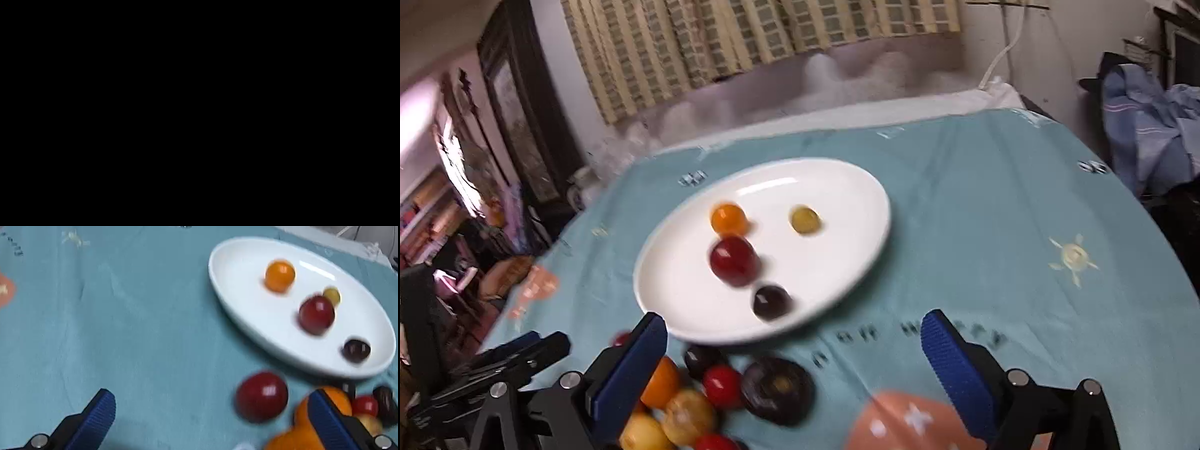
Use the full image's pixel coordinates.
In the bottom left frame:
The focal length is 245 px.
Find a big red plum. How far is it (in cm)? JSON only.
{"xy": [261, 396], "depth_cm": 15.9}
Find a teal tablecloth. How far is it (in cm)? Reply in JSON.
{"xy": [115, 323], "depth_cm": 20.8}
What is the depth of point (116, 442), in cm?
13.6
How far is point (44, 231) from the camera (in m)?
0.286
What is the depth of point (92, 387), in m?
0.158
